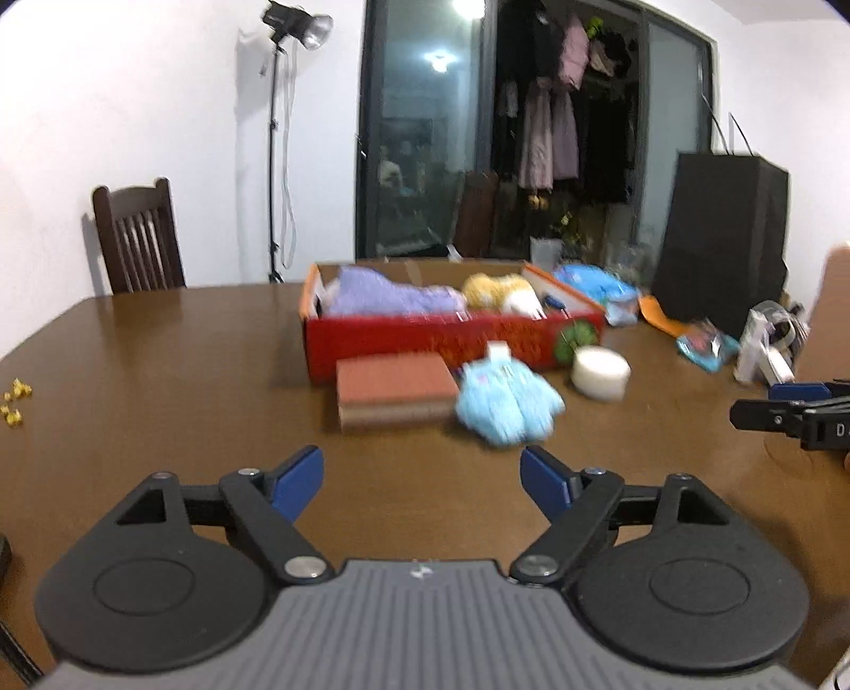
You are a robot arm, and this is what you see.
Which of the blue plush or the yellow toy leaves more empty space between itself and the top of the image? The blue plush.
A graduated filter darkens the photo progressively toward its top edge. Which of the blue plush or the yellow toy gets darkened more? The yellow toy.
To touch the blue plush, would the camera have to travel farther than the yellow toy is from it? No.
